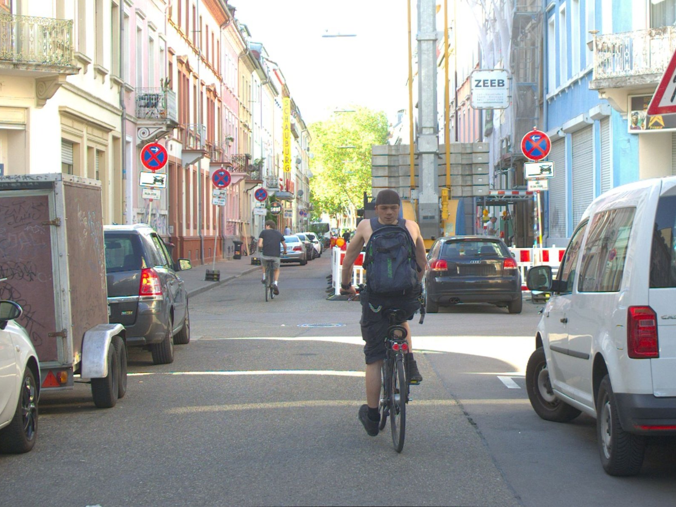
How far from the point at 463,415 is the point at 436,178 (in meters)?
25.8

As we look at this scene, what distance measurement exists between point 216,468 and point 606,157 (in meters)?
25.0

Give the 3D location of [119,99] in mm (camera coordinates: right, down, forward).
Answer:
(-5652, -3960, 37585)

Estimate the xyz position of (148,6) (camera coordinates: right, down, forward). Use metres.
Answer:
(-5.54, -7.15, 42.34)

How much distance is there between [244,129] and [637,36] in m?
49.0

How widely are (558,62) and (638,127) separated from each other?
11.8 m

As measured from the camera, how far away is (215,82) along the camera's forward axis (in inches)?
2413

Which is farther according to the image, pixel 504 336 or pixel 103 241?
pixel 504 336

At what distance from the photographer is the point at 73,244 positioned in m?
11.6

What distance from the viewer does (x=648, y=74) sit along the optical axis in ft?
93.0

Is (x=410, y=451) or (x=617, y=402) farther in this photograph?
(x=410, y=451)

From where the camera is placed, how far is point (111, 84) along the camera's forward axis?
36.3 meters

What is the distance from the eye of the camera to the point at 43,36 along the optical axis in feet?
97.6

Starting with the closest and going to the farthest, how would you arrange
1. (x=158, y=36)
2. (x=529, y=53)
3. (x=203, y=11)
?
(x=529, y=53), (x=158, y=36), (x=203, y=11)

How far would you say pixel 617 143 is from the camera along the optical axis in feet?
104

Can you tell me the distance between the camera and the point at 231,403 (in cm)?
1261

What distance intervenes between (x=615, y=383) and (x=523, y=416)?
2669 mm

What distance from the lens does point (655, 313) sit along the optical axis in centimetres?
825

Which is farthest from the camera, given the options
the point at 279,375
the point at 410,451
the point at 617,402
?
the point at 279,375

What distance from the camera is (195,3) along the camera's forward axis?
54.2 metres

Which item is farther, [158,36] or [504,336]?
[158,36]

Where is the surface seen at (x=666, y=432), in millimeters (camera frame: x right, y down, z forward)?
(1860, 1011, 8188)

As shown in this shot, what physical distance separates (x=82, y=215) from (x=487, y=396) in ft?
13.0
